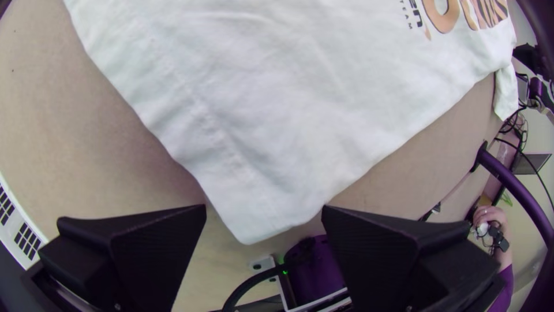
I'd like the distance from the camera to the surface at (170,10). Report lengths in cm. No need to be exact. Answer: 6
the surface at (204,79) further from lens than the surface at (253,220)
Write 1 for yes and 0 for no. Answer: 0
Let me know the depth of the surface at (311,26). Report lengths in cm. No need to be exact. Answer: 7
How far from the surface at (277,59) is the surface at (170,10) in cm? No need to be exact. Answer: 5
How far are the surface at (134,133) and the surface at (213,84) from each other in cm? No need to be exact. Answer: 5
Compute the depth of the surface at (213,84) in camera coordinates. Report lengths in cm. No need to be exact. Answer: 8
